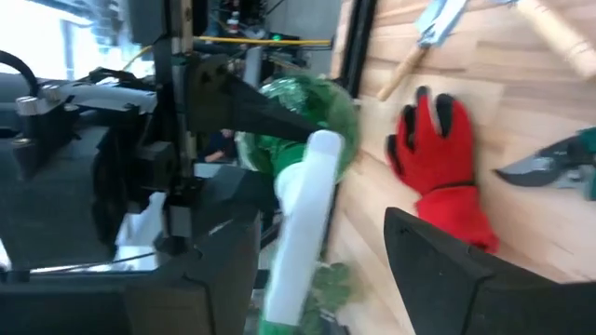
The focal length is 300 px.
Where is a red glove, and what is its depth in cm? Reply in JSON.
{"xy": [429, 149], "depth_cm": 30.4}
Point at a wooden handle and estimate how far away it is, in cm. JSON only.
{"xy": [560, 33], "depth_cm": 22.3}
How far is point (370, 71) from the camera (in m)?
0.539
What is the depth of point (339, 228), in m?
0.614
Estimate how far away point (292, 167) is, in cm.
14.7
